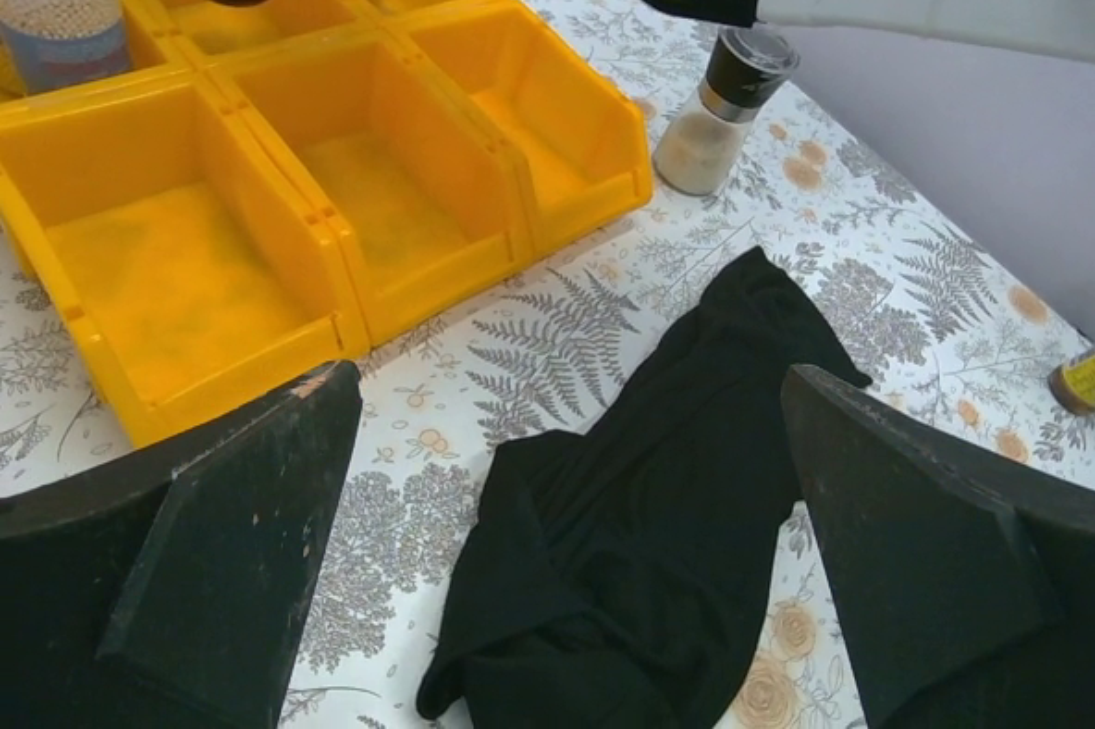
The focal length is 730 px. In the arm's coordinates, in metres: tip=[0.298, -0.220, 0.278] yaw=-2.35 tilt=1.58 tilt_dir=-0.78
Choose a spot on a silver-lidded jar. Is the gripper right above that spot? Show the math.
Silver-lidded jar: at (63, 34)
Going straight down, the gripper lands at: (403, 670)
Offset right in the image ≈ -0.230 m
Offset up in the image ≈ 0.259 m
Image right, in the arm's axes = (cos(yaw), sin(yaw)) = (cos(-2.35), sin(-2.35)) = (-0.703, -0.711)
Image up, in the arm's axes = (-sin(yaw), cos(yaw)) = (0.711, -0.703)
Move = offset right × image right + offset up × image up = -0.230 × (-0.703, -0.711) + 0.259 × (0.711, -0.703) = (0.346, -0.019) m
Goal = tip + move = (0.298, -0.220) + (0.346, -0.019) = (0.644, -0.239) m
Distance to move = √(0.346² + (-0.019)²) = 0.347 m
Lined up (within 0.02 m)? 0.347 ≥ 0.02, so no
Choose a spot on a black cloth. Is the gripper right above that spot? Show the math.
Black cloth: at (605, 604)
Going straight down, the gripper lands at: (403, 670)
Offset right in the image ≈ 0.089 m
Offset up in the image ≈ 0.029 m
Image right, in the arm's axes = (cos(yaw), sin(yaw)) = (cos(-2.35), sin(-2.35)) = (-0.703, -0.711)
Image up, in the arm's axes = (-sin(yaw), cos(yaw)) = (0.711, -0.703)
Move = offset right × image right + offset up × image up = 0.089 × (-0.703, -0.711) + 0.029 × (0.711, -0.703) = (-0.042, -0.084) m
Goal = tip + move = (0.298, -0.220) + (-0.042, -0.084) = (0.256, -0.304) m
Distance to move = √((-0.042)² + (-0.084)²) = 0.094 m
Lined up (within 0.02 m)? 0.094 ≥ 0.02, so no
